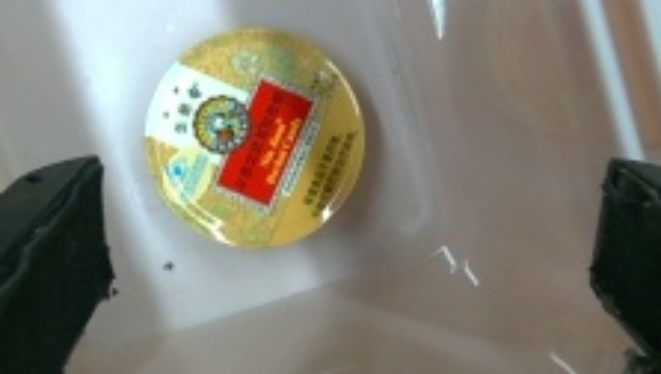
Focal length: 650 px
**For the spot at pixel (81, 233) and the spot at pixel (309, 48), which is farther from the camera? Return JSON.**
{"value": "spot at pixel (309, 48)"}

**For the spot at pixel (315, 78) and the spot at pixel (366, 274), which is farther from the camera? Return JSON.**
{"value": "spot at pixel (366, 274)"}

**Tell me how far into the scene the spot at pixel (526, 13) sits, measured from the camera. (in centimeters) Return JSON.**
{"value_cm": 22.8}

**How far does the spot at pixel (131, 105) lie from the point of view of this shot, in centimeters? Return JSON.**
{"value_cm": 21.9}

